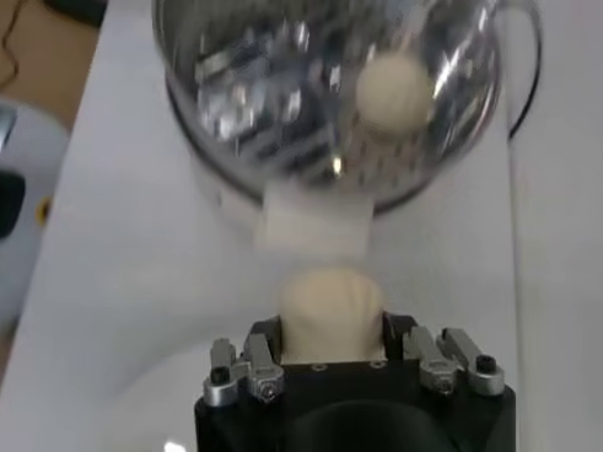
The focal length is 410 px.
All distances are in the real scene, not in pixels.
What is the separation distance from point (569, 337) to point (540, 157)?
26.8cm

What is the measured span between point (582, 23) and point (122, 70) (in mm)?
758

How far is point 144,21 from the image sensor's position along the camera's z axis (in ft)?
1.803

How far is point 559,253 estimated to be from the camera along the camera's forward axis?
57.5 centimetres

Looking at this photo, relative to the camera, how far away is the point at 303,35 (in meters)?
0.416

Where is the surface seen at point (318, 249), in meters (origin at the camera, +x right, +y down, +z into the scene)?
(0.014, 0.019, 0.315)

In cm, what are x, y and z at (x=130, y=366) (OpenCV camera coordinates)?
(-18.6, 15.3, 44.1)

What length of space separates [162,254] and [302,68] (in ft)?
0.865

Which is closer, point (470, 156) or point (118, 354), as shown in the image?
point (118, 354)

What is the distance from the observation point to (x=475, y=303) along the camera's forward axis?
0.539 m

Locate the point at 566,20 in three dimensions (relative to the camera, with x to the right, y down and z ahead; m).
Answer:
(0.462, -0.358, 0.690)

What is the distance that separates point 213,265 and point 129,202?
0.126m

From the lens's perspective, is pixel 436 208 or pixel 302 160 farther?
pixel 436 208

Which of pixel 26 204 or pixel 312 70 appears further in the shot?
pixel 26 204

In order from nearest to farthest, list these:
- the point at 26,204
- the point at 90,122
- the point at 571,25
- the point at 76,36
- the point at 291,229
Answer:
the point at 291,229
the point at 90,122
the point at 571,25
the point at 26,204
the point at 76,36

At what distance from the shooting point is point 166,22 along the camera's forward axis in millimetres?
324

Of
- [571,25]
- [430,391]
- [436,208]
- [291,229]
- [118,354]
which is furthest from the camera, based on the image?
[571,25]

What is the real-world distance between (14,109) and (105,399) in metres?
0.871

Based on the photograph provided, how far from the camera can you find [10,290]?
865 mm

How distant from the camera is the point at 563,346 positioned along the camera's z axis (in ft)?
1.762

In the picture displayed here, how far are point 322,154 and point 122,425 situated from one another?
344 millimetres

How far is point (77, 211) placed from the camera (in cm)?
47.5

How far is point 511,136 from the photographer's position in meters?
0.618
